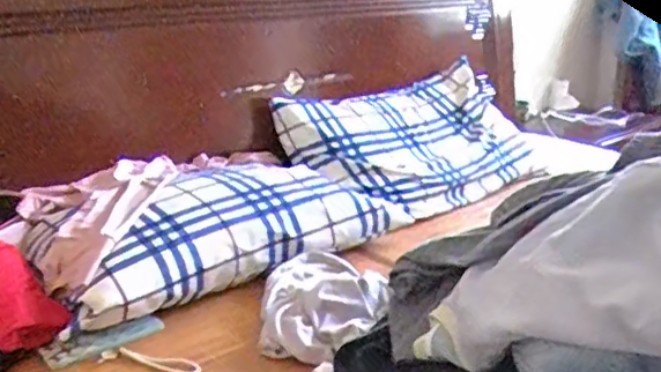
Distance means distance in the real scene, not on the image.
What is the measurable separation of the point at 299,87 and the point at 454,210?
44.7 centimetres

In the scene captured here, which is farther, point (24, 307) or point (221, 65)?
point (221, 65)

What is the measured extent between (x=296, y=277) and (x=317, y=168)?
38.5 centimetres

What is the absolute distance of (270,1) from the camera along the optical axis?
4.832 feet

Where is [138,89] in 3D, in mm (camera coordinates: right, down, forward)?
(-350, -176, 1213)

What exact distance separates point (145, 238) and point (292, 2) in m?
0.756

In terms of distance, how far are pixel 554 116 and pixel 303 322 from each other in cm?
157.2

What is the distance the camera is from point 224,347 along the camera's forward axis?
92.8 cm

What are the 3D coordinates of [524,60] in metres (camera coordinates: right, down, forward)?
(0.650, -0.421, 2.241)

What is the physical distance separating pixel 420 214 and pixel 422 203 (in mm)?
23

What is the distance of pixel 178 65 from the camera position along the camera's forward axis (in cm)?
125.3

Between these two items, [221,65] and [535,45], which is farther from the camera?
[535,45]

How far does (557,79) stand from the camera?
2.319m

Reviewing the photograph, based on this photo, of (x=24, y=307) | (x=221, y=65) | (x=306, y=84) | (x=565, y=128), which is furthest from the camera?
(x=565, y=128)

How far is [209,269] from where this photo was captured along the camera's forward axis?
100.9 cm

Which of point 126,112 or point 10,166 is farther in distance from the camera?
point 126,112

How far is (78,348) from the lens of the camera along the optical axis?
903 millimetres

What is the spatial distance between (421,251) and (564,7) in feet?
5.676

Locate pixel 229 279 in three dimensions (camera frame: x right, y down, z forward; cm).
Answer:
(-15.8, 14.5, 104.2)

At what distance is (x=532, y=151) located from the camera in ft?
5.189

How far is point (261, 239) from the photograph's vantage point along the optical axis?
42.61 inches

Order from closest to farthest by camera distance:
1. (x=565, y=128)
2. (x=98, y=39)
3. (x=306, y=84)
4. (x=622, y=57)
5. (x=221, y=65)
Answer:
(x=98, y=39) → (x=221, y=65) → (x=306, y=84) → (x=565, y=128) → (x=622, y=57)

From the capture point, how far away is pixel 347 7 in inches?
66.28
